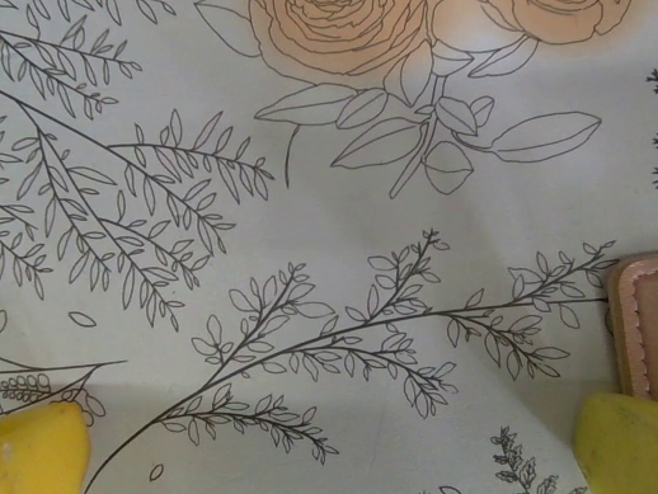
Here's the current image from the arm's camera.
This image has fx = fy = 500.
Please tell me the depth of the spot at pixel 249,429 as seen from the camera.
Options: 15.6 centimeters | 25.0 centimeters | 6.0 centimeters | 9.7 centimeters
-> 9.7 centimeters
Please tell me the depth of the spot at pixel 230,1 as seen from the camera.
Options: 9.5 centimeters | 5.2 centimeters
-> 9.5 centimeters
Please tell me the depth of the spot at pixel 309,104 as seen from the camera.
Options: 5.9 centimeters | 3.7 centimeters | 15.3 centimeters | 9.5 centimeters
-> 9.5 centimeters
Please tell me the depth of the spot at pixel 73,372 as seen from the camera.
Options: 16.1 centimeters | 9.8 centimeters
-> 9.8 centimeters
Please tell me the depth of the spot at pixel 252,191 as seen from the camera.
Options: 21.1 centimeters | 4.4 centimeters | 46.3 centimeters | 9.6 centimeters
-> 9.6 centimeters
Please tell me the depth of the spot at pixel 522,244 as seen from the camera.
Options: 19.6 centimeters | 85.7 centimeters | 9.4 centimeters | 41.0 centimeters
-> 9.4 centimeters
